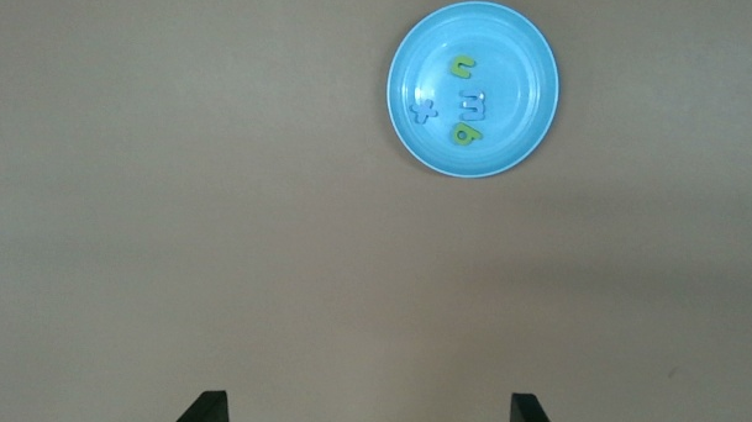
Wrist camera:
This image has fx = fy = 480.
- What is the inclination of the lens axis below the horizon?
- roughly 78°
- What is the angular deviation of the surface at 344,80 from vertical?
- roughly 90°
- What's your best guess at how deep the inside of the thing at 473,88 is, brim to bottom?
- roughly 2 cm
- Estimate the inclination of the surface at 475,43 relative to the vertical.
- roughly 84°
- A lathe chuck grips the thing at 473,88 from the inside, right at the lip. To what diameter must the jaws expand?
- roughly 19 cm
